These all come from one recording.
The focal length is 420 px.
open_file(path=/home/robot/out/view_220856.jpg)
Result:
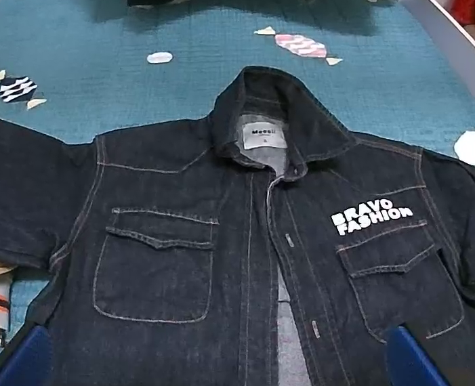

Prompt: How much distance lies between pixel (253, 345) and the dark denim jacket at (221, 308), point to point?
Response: roughly 2.0 inches

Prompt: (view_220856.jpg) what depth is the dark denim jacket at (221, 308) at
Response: roughly 15.9 inches

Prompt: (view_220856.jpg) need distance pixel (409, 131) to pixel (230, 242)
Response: roughly 13.6 inches

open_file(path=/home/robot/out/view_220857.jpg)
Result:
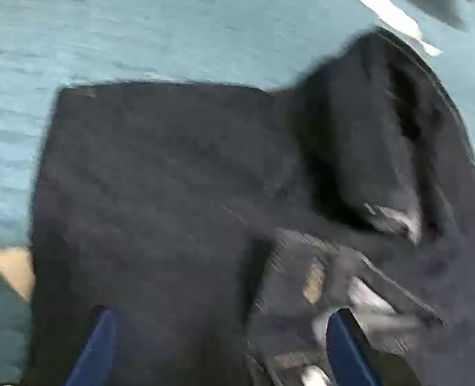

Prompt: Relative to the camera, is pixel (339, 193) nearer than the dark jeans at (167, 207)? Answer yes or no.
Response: no

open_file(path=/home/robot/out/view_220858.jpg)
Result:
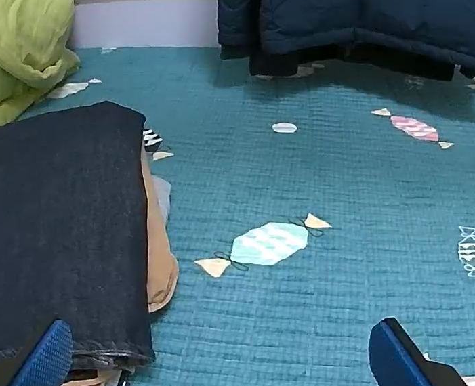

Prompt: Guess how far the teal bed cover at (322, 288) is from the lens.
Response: roughly 18.1 inches

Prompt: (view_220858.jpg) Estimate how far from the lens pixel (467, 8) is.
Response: roughly 23.6 inches

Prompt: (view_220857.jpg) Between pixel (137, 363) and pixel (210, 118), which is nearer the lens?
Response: pixel (137, 363)

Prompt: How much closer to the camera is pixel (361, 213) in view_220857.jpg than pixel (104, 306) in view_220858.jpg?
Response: 2.8 inches

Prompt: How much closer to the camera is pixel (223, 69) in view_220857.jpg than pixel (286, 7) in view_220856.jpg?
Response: 21.8 inches

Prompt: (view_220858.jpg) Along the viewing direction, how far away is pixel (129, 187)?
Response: roughly 15.6 inches

